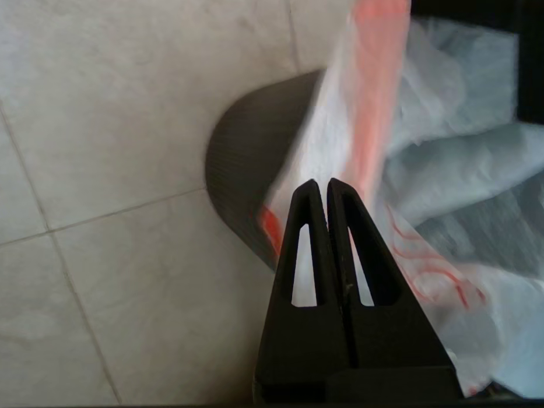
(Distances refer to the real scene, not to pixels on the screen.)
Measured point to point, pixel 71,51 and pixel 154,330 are 310 mm apart.
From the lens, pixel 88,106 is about 379 mm away.
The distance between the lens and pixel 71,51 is 364 mm.
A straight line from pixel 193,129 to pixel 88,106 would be 105 mm long.
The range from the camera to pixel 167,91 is 409 mm.
